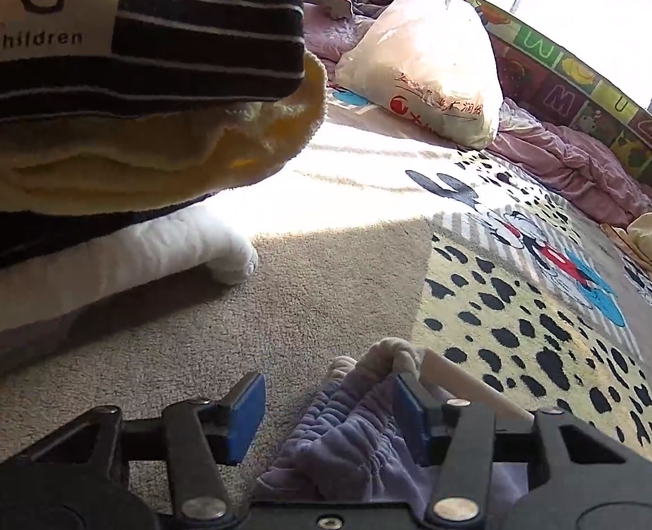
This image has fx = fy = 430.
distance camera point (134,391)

Measured from the camera, point (134,391) is 164 mm away.

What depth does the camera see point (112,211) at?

The distance from the camera to point (112,211) is 149 mm.

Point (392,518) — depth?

The estimated depth of point (392,518) from the camera is 57 mm.

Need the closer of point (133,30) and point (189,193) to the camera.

Between point (133,30) and point (189,193), the one closer to the camera is point (133,30).

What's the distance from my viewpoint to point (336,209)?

The z-distance from the camera to point (336,209) is 377 mm.

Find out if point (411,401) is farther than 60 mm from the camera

yes

